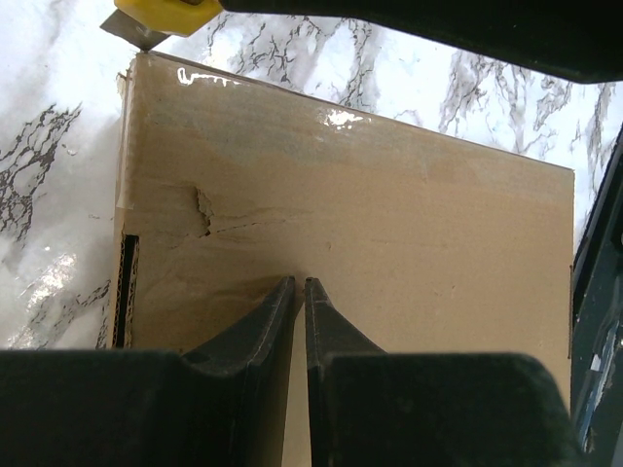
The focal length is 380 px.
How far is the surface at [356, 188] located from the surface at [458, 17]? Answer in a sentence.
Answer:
distance from the surface at [356, 188] to the surface at [458, 17] is roughly 0.097 m
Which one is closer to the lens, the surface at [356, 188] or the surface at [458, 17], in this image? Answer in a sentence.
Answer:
When the surface at [356, 188] and the surface at [458, 17] are compared by distance to the camera, the closer is the surface at [458, 17].
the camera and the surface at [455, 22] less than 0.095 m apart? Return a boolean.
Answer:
True
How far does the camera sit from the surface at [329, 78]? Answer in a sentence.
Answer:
The distance from the camera to the surface at [329, 78] is 0.232 m.
